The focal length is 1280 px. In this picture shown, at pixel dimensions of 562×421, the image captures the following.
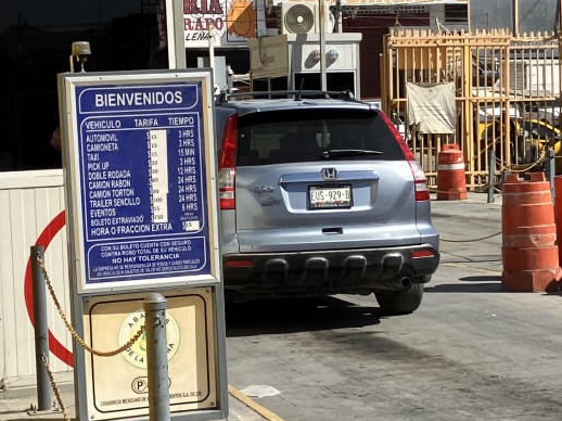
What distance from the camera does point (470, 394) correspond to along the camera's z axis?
7.89m

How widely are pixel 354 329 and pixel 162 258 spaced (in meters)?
4.08

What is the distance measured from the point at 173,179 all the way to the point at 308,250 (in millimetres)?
3458

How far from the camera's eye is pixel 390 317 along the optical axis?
1111 centimetres

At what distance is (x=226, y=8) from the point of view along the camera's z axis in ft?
207

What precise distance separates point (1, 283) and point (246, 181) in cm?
278

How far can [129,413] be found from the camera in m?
6.80

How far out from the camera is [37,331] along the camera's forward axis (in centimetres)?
729

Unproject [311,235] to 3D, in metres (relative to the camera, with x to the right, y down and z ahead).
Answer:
(0.24, 0.20, 10.07)

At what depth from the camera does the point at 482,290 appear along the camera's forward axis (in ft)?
41.0

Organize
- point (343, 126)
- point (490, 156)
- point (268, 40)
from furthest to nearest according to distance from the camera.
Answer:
point (268, 40) > point (490, 156) > point (343, 126)

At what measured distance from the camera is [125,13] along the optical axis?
26.2 ft

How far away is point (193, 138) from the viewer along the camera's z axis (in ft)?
22.0

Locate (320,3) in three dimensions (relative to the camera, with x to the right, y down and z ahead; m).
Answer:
(1.05, -5.48, 34.09)

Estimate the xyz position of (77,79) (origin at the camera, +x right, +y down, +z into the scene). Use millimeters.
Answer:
(-1028, -661, 6530)

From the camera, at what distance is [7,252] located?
7.74m

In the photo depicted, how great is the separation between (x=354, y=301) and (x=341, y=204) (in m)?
2.22

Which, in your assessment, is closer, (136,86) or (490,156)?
(136,86)

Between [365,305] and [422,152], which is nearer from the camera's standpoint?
[365,305]

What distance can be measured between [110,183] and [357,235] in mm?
3860

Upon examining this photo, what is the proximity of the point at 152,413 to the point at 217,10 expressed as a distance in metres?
59.3

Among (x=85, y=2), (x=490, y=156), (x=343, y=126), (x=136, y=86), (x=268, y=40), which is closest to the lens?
(x=136, y=86)

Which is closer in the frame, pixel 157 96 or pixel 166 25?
pixel 157 96
